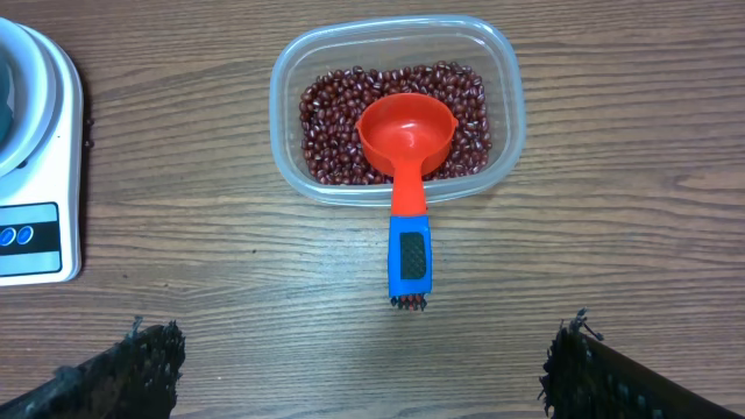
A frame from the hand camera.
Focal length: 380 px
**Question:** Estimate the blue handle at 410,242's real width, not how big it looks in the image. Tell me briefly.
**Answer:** To grasp the blue handle at 410,242, the gripper must open about 2.2 cm.

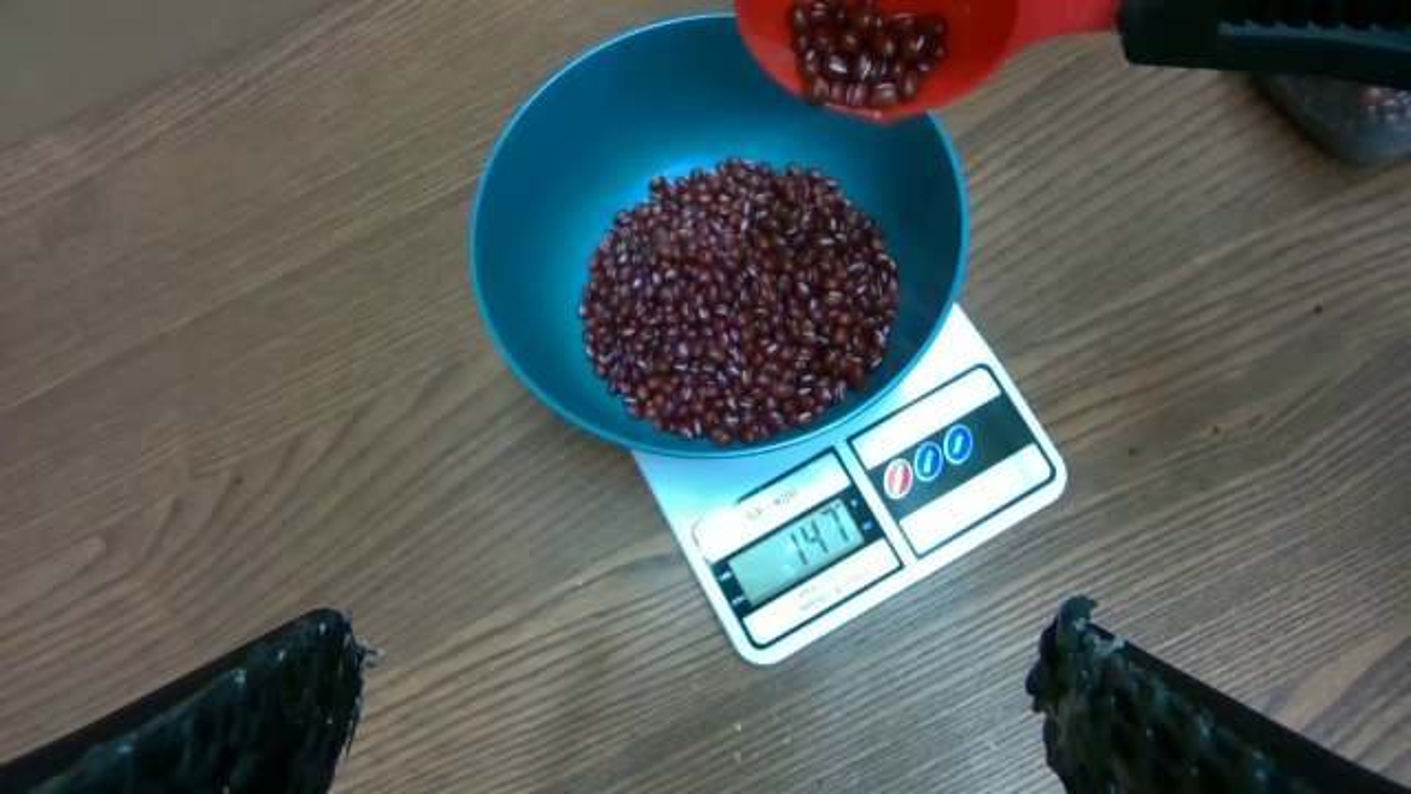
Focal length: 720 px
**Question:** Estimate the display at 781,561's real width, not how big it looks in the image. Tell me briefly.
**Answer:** To grasp the display at 781,561, the gripper must open about 2.2 cm.

